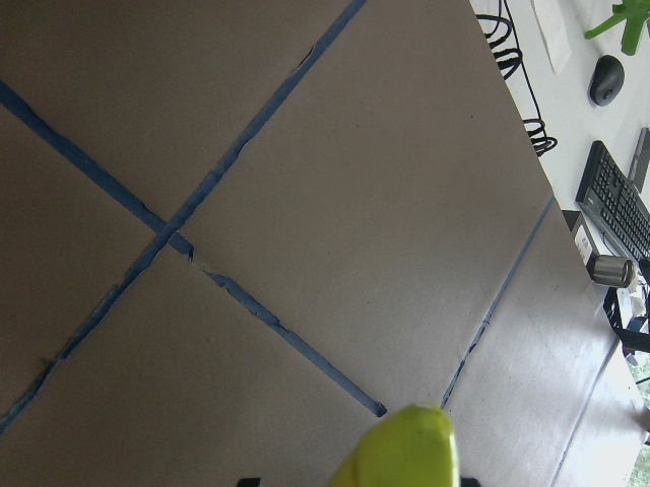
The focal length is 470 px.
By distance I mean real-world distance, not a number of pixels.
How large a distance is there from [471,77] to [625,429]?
892 mm

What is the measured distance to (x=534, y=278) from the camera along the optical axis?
2.200 feet

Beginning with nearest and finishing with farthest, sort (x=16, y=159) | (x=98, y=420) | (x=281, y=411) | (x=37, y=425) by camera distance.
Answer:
(x=16, y=159)
(x=37, y=425)
(x=98, y=420)
(x=281, y=411)

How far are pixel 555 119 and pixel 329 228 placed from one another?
0.63 m

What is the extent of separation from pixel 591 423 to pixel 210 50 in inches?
36.29

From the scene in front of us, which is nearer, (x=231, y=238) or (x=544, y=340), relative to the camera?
(x=231, y=238)

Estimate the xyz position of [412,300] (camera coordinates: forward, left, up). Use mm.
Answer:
(506, -94, -59)

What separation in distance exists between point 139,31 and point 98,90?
4.8 centimetres

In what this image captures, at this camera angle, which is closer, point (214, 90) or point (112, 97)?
point (112, 97)

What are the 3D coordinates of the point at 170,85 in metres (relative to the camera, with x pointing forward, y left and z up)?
(0.319, 0.105, 0.109)

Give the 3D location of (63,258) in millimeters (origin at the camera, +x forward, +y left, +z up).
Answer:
(291, 161, -7)

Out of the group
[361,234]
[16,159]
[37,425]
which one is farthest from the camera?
[361,234]

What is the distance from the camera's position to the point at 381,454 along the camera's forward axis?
0.14 metres

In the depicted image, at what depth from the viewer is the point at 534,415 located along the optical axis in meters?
0.72

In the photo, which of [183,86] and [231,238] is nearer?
[183,86]

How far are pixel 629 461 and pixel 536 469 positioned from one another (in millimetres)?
474

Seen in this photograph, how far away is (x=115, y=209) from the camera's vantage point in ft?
1.00

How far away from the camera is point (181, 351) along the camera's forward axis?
1.139 ft

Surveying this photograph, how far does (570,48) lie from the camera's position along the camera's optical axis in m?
0.85

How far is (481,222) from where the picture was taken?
571 millimetres

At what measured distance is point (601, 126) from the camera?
0.97 m

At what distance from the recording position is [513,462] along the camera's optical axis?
0.70 meters

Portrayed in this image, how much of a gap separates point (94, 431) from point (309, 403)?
0.18 meters
